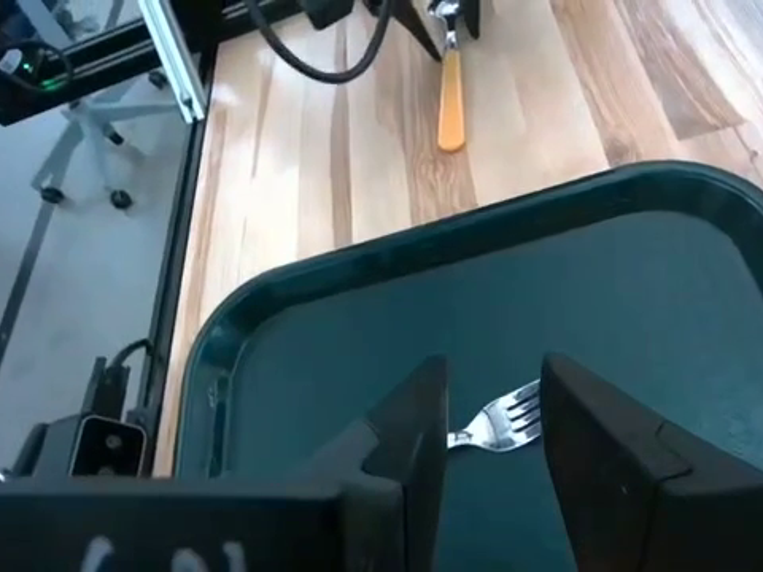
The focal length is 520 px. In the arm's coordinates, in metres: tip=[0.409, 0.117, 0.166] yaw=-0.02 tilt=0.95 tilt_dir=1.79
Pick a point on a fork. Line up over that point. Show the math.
Fork: at (504, 428)
Spot straight below the gripper: (580, 506)
Error right in the image ≈ -0.033 m
Error up in the image ≈ 0.039 m
Image right, in the arm's axes = (cos(yaw), sin(yaw)) = (cos(-0.02), sin(-0.02)) = (1.000, -0.020)
Image up, in the arm's axes = (-sin(yaw), cos(yaw)) = (0.020, 1.000)
Move = error right × image right + error up × image up = -0.033 × (1.000, -0.020) + 0.039 × (0.020, 1.000) = (-0.032, 0.040) m
Goal = tip + move = (0.409, 0.117) + (-0.032, 0.040) = (0.377, 0.157) m
Length of the move = √((-0.032)² + 0.040²) = 0.051 m
Lined up to begin with (within 0.02 m)? 0.051 ≥ 0.02, so no
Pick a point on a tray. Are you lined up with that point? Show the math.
Tray: at (641, 270)
Spot straight below the gripper: (580, 506)
Error right in the image ≈ 0.050 m
Error up in the image ≈ 0.119 m
Image right, in the arm's axes = (cos(yaw), sin(yaw)) = (cos(-0.02), sin(-0.02)) = (1.000, -0.020)
Image up, in the arm's axes = (-sin(yaw), cos(yaw)) = (0.020, 1.000)
Move = error right × image right + error up × image up = 0.050 × (1.000, -0.020) + 0.119 × (0.020, 1.000) = (0.052, 0.118) m
Goal = tip + move = (0.409, 0.117) + (0.052, 0.118) = (0.461, 0.235) m
Length of the move = √(0.052² + 0.118²) = 0.129 m
Lined up (within 0.02 m)? 0.129 ≥ 0.02, so no
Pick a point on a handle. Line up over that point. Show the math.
Handle: at (450, 104)
Spot straight below the gripper: (580, 506)
Error right in the image ≈ -0.054 m
Error up in the image ≈ 0.280 m
Image right, in the arm's axes = (cos(yaw), sin(yaw)) = (cos(-0.02), sin(-0.02)) = (1.000, -0.020)
Image up, in the arm's axes = (-sin(yaw), cos(yaw)) = (0.020, 1.000)
Move = error right × image right + error up × image up = -0.054 × (1.000, -0.020) + 0.280 × (0.020, 1.000) = (-0.048, 0.281) m
Goal = tip + move = (0.409, 0.117) + (-0.048, 0.281) = (0.361, 0.398) m
Length of the move = √((-0.048)² + 0.281²) = 0.285 m
Lined up to begin with (within 0.02 m)? 0.285 ≥ 0.02, so no
